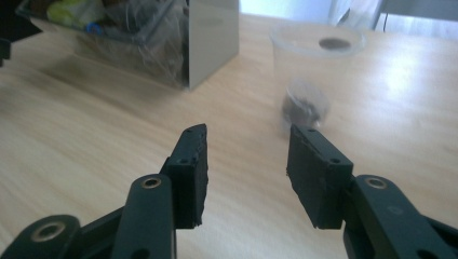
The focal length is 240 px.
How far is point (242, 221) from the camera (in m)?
0.17
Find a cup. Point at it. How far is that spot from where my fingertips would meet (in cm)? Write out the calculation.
Where the fingertips would meet: at (247, 143), depth ~ 11.2 cm
Cup: at (306, 63), depth ~ 17.3 cm
Forward = object depth - fingertip depth = 17.3 - 11.2 = 6.1 cm
Right of the fingertips ~ 4.9 cm
Down from the fingertips ~ -5.5 cm
Total distance = sqrt(forward**2 + right**2 + down**2) = sqrt(6.1**2 + 4.9**2 + (-5.5)**2) = 9.6 cm
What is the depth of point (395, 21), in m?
1.88
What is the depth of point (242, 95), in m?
0.29
